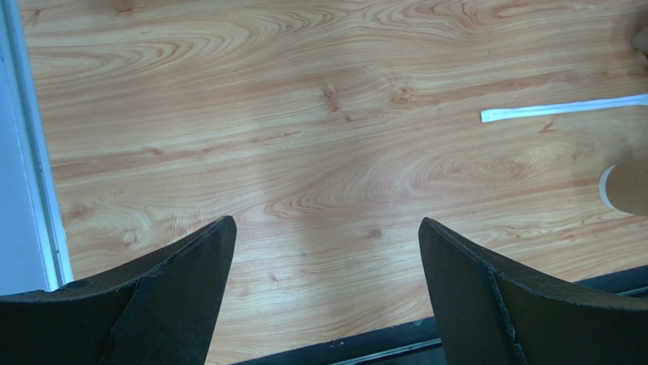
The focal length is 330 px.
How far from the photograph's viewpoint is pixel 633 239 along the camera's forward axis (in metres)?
0.43

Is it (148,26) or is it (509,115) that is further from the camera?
(509,115)

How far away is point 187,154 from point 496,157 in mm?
376

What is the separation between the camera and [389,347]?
16.40 inches

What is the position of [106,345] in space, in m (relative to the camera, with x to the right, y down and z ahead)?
(-0.044, 0.031, 0.064)

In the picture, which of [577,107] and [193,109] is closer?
[193,109]

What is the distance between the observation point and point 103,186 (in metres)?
0.37

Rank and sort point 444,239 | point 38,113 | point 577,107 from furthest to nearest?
point 577,107 → point 38,113 → point 444,239

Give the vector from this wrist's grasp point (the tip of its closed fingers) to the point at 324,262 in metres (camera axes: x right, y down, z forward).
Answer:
(-0.005, 0.074, 0.242)

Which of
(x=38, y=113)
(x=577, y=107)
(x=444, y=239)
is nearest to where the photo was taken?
(x=444, y=239)

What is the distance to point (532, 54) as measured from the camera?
0.42 m

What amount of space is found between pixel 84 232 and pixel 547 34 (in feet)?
2.01

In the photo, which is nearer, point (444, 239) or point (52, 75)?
point (444, 239)

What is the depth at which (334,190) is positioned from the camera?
0.39 m

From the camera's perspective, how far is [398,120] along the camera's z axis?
0.40m

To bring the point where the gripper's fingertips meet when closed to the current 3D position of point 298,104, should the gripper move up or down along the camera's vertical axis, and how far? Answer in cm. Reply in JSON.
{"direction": "up", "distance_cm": 11.4}

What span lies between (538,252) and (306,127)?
1.107ft

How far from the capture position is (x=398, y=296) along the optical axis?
40.1 cm

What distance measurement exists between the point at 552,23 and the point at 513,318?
1.612ft

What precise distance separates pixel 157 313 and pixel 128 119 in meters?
0.36

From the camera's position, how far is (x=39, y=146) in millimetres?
359

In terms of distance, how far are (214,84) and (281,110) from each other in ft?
0.27

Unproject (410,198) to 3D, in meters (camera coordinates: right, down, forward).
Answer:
(0.099, 0.016, 0.403)

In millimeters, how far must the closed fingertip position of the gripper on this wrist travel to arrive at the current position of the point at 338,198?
244

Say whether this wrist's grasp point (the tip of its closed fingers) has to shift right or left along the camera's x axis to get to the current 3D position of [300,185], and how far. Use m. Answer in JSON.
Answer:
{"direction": "left", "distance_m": 0.032}

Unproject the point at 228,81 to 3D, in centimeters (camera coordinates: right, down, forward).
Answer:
(-11.7, -12.1, 38.0)

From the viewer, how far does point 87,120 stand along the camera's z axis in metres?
0.36
